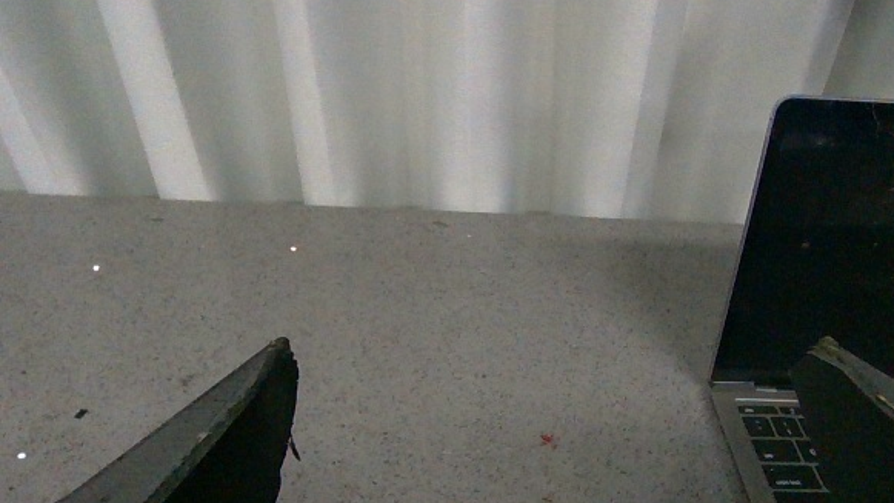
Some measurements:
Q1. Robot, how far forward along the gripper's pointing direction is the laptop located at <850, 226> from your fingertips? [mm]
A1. 247 mm.

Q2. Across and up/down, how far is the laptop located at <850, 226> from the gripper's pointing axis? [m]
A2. Right by 0.211 m / down by 0.115 m.

